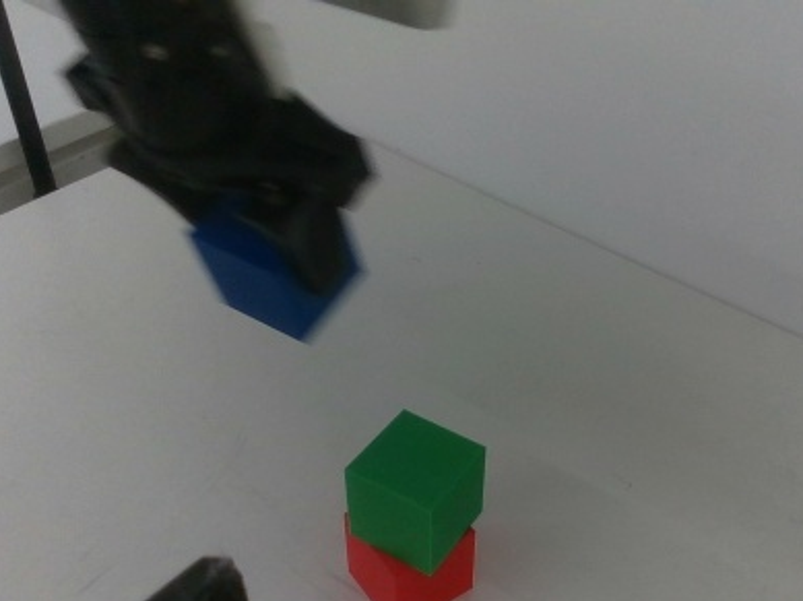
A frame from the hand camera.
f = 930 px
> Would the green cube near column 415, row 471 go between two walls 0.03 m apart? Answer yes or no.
No
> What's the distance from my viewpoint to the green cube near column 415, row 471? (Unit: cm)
44.7 cm
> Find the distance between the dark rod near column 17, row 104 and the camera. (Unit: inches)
31.2 in
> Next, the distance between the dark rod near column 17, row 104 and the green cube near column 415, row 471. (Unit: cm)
57.0 cm
